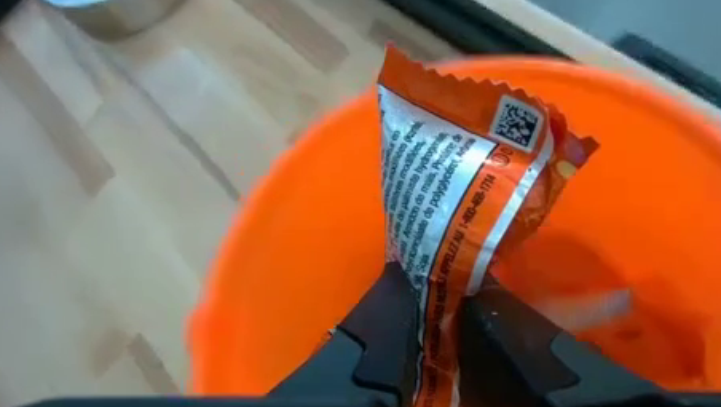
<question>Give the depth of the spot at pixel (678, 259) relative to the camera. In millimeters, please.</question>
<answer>It's roughly 135 mm from the lens.</answer>
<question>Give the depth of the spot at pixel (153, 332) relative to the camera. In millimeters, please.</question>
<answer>It's roughly 290 mm from the lens.</answer>
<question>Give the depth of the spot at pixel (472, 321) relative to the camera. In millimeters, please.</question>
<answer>It's roughly 79 mm from the lens.</answer>
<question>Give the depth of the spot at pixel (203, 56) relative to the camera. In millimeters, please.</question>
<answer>It's roughly 339 mm from the lens.</answer>
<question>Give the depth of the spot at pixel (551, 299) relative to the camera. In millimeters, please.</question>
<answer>It's roughly 164 mm from the lens.</answer>
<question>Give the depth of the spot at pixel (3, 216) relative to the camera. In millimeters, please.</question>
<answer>It's roughly 364 mm from the lens.</answer>
